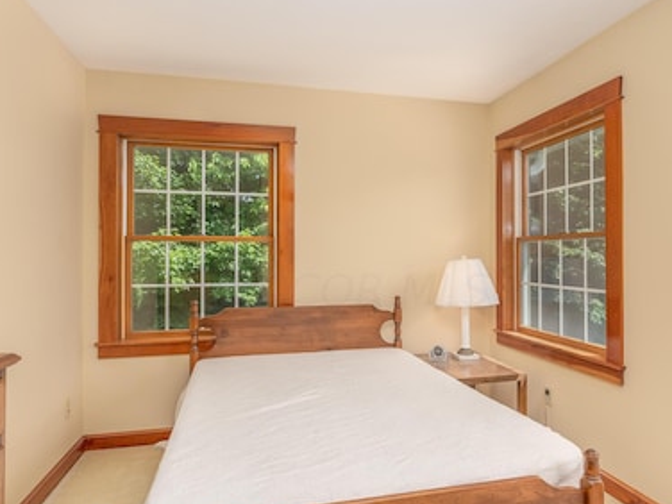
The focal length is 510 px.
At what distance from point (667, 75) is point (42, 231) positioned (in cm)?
322

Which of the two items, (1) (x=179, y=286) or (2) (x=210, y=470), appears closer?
(2) (x=210, y=470)

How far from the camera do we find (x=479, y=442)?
5.44 feet

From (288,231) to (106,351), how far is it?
145 cm

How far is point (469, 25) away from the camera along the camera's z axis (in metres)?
2.79

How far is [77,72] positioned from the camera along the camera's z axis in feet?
11.2

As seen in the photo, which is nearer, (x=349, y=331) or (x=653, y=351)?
(x=653, y=351)

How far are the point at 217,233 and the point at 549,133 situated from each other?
2.38m

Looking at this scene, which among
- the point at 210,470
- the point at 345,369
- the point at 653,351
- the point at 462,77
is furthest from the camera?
the point at 462,77

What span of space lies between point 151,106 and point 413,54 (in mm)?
1780

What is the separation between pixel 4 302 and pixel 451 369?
245cm

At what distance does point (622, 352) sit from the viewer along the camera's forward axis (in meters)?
2.53

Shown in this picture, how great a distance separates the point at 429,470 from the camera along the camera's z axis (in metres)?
1.47

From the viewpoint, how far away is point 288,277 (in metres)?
3.66

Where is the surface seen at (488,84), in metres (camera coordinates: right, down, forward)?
(1.10, -1.18, 3.64)

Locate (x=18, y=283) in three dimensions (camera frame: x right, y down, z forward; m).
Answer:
(-1.51, 0.16, 2.54)

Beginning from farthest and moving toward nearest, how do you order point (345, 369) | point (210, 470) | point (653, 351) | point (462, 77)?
point (462, 77) > point (345, 369) > point (653, 351) > point (210, 470)

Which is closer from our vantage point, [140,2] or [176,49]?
[140,2]

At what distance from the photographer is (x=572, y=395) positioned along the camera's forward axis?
9.55ft

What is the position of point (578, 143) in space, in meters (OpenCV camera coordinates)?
(1.52, -0.67, 3.13)

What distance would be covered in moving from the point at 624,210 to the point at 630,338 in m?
0.67

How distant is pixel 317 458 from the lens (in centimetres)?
159

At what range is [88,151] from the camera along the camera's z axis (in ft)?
11.5
